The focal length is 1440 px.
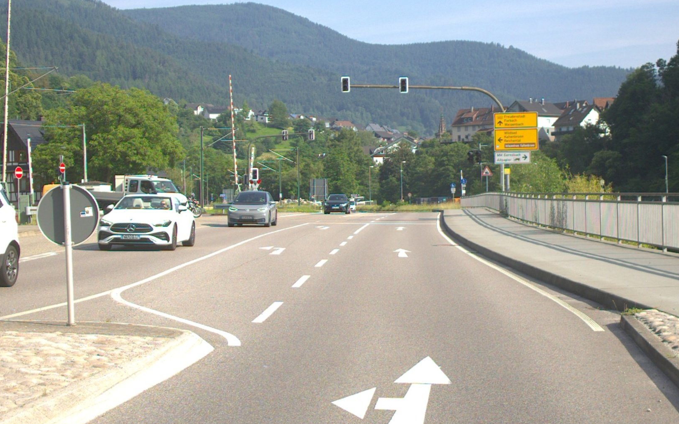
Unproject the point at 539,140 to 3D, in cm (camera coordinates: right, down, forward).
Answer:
(1011, -361, 7273)

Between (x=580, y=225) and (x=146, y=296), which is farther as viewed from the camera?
(x=580, y=225)

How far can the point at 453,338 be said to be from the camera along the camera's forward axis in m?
14.8

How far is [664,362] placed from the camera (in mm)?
12921

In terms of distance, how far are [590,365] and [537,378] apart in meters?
1.27

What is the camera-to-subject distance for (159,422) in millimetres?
9242

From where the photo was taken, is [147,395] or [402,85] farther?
[402,85]

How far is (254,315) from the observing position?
1721 cm

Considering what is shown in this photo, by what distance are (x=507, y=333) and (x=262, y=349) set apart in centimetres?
310

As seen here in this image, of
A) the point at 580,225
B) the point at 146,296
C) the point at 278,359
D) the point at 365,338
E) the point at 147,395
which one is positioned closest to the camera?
the point at 147,395

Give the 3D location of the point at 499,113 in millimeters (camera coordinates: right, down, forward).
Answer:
(8119, -4974, 73094)

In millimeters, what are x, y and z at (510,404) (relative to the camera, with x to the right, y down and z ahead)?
(1226, 1375, 10333)

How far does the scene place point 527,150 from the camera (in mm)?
72779

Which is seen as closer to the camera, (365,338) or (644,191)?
(365,338)

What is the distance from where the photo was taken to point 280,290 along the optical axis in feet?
69.2

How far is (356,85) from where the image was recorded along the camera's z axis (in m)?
73.7

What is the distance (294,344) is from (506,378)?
294 cm

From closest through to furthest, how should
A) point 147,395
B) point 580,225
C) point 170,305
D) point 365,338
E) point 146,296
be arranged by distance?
point 147,395 < point 365,338 < point 170,305 < point 146,296 < point 580,225

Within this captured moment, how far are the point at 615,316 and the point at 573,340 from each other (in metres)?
2.74

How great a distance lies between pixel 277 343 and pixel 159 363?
2.88m

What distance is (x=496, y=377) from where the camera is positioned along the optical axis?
11830 millimetres

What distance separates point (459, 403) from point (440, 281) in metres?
13.7

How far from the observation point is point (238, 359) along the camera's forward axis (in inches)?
505
